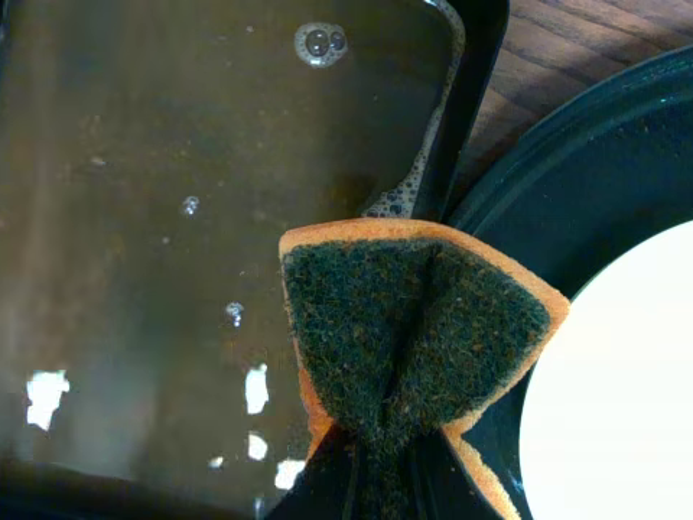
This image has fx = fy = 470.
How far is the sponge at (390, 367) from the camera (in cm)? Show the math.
Real size ≈ 4.1 cm
Edges: (299, 366), (529, 369)
Apparent size = sqrt((529 - 299)^2 + (369 - 366)^2) = 230 px
Depth = focal length * real size / apparent size = 470 * 4.1 / 230 = 8.4 cm
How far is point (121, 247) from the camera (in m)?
0.193
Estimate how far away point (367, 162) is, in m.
0.195
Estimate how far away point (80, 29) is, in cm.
18.3
